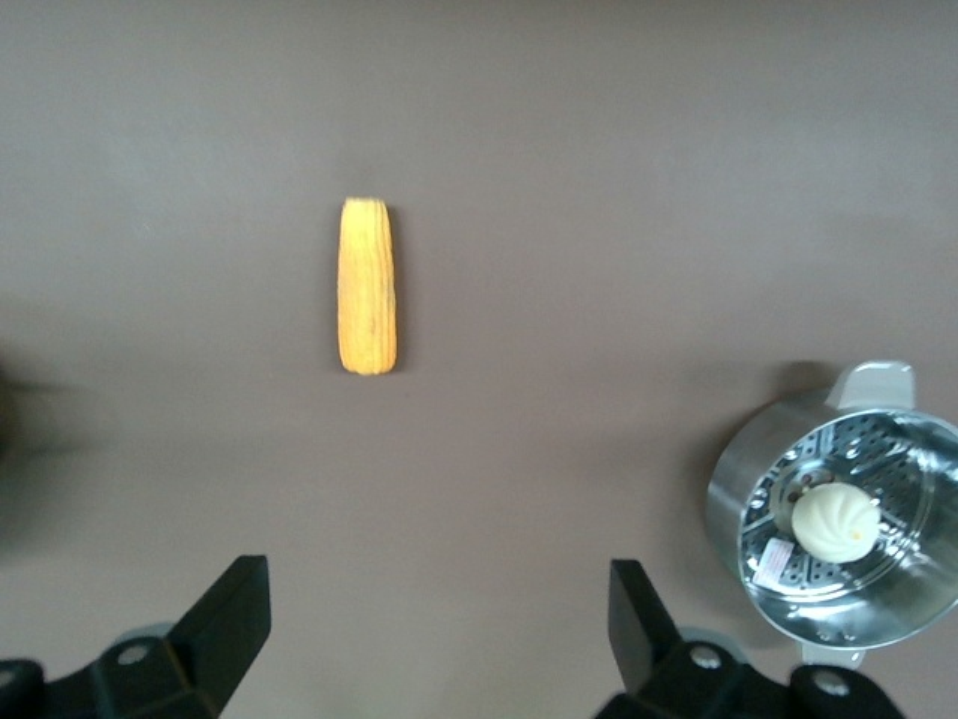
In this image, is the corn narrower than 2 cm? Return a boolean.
false
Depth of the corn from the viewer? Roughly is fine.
roughly 49 cm
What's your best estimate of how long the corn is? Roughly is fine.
roughly 15 cm
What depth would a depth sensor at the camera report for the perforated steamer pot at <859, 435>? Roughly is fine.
roughly 58 cm
